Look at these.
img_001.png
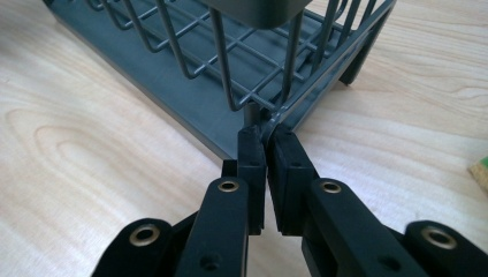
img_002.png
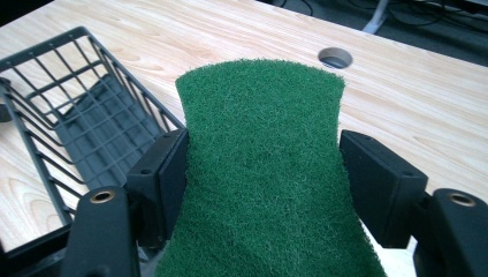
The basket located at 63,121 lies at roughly 285 millimetres from the camera.
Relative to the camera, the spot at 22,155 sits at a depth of 292 millimetres.
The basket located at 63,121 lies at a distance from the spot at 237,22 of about 305 millimetres.
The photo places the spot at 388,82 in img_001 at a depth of 162 millimetres.
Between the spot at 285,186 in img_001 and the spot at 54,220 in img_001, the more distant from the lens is the spot at 54,220 in img_001.
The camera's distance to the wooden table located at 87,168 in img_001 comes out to 143 millimetres.
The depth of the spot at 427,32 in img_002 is 1470 millimetres.
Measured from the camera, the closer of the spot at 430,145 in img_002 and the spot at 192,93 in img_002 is the spot at 192,93 in img_002.
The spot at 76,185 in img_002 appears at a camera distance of 266 millimetres.
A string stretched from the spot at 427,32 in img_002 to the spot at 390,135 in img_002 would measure 1622 millimetres.
